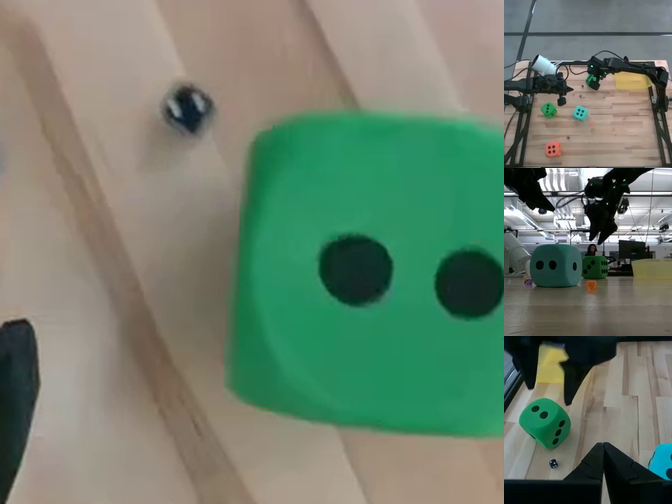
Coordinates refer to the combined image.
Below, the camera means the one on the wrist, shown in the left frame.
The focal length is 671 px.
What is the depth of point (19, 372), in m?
0.097
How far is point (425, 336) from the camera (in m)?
0.155
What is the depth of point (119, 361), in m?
0.233
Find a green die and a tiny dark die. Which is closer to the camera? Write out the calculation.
Green die: pixel (392, 275), depth ≈ 15.6 cm
Tiny dark die: pixel (185, 111), depth ≈ 22.6 cm
Depths: 15.6 < 22.6
Closer: green die
